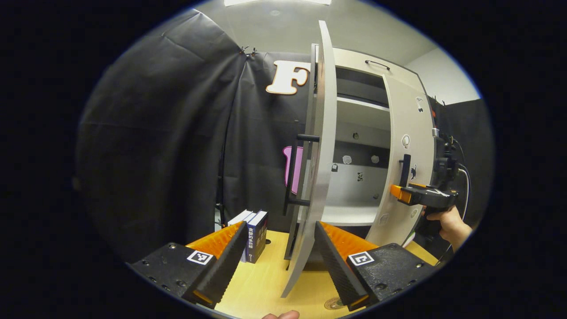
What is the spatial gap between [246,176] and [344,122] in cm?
59.0

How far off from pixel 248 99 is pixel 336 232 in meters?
0.781

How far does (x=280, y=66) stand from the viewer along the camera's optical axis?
669 millimetres

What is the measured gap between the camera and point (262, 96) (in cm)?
69.4

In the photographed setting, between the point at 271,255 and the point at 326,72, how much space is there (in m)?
0.756

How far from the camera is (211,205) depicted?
0.615 meters

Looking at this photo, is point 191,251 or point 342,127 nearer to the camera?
point 191,251

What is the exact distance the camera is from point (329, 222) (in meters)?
0.389

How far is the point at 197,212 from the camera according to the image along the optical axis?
0.551 meters

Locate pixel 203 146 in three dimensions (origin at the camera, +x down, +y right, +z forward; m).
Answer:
(-0.075, -0.347, 0.550)

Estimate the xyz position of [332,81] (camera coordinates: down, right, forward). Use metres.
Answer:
(-0.107, 0.058, 0.135)

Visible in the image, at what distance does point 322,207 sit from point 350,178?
1.853ft

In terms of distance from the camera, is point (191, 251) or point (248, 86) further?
point (248, 86)

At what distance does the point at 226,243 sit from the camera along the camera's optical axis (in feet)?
0.297

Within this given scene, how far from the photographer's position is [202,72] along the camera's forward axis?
41.7 centimetres

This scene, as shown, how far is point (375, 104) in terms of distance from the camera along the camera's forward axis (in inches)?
23.44

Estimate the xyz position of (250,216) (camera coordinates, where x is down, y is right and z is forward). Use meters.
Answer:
(0.243, -0.125, 0.503)

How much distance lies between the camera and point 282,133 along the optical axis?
0.698m

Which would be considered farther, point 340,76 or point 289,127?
point 289,127

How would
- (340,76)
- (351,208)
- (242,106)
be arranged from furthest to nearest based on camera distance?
1. (242,106)
2. (351,208)
3. (340,76)

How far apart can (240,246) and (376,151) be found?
0.737 meters

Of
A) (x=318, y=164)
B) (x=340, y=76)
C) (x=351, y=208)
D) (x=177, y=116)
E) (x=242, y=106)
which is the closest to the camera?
(x=318, y=164)

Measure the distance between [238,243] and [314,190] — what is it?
3.72 inches
